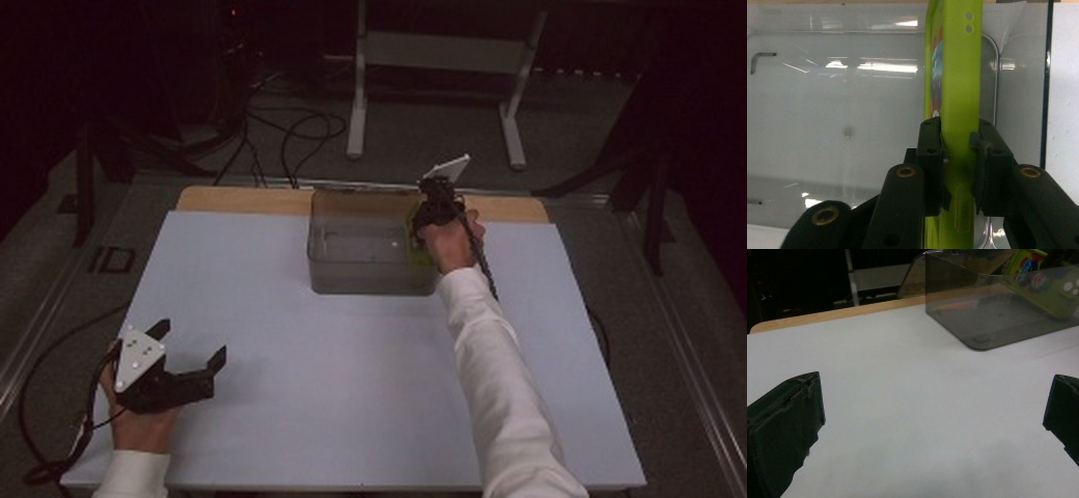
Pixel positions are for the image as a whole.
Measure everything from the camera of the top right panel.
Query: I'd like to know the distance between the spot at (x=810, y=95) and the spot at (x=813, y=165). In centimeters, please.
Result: 5.8 centimeters
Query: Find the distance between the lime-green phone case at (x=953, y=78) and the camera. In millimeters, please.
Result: 81 millimeters
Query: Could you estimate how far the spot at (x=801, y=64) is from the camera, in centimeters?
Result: 19.8 centimeters
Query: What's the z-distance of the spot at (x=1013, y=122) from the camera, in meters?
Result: 0.159 meters
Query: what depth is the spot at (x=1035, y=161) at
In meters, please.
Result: 0.154 meters
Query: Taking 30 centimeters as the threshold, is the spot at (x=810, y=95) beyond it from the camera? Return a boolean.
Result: false
